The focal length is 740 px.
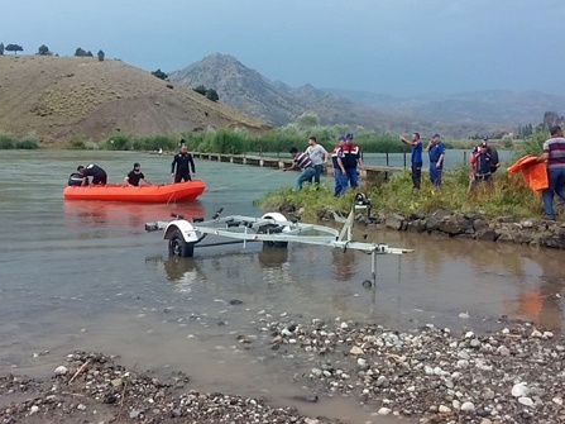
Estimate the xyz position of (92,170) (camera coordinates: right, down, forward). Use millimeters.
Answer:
(-5834, -1285, 22500)

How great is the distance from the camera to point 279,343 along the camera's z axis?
6.87m

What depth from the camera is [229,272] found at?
10614mm

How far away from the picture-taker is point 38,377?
594cm

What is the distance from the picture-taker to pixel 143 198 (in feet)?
68.4

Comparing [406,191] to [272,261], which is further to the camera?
[406,191]

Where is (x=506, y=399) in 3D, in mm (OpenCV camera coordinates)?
(1643, 1377, 5541)

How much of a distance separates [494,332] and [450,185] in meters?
9.95

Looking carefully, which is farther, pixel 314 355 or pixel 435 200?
pixel 435 200

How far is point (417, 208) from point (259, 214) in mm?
4170

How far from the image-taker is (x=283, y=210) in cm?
1847

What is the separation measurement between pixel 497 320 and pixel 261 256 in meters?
4.88

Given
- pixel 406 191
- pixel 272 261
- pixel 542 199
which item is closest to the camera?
pixel 272 261

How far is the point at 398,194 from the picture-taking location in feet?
56.2

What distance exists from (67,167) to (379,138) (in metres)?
30.3

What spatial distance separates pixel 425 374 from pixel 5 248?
916 cm

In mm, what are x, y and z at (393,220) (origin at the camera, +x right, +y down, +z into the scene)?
(2330, 186, 15687)

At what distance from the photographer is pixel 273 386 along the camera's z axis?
19.0 feet

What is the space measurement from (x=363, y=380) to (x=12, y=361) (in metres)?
3.05

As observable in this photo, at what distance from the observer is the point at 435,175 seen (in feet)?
57.9

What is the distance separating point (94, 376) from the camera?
5910 mm

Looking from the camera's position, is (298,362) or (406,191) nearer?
(298,362)

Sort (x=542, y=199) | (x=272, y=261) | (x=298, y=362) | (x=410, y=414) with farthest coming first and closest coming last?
(x=542, y=199), (x=272, y=261), (x=298, y=362), (x=410, y=414)
